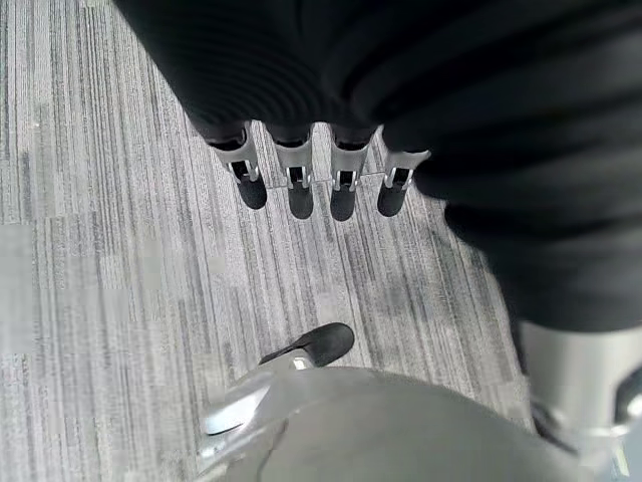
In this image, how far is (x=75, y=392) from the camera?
50.0 centimetres

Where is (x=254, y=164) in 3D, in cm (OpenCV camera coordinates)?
(-3.6, -4.6, 15.4)

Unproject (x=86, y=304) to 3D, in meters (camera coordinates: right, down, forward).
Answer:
(-0.399, 0.077, 0.523)

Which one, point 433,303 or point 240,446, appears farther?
point 433,303

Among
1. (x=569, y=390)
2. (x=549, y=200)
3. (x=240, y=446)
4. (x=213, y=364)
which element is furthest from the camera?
(x=213, y=364)

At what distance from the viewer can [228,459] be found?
0.463 feet

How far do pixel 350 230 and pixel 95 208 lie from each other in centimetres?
44.9

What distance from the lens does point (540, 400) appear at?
4.07 inches

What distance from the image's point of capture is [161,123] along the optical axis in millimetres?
583

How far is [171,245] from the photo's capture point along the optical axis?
554 millimetres

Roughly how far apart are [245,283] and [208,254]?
8.4 centimetres

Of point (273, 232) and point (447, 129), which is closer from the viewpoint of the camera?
point (447, 129)

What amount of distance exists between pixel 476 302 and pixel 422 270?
11.6 centimetres

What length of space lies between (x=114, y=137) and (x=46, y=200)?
15.8 centimetres

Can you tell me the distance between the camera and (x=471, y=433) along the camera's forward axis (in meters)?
0.114

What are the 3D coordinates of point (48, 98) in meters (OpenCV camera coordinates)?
(-0.504, -0.289, 0.566)

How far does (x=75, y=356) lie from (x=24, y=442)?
0.464 ft

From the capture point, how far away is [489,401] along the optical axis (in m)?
0.554

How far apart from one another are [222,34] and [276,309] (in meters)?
0.514

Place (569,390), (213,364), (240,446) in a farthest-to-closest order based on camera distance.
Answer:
(213,364), (240,446), (569,390)

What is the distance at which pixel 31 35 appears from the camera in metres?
0.582

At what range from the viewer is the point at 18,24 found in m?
0.583

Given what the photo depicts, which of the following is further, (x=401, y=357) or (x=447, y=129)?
(x=401, y=357)
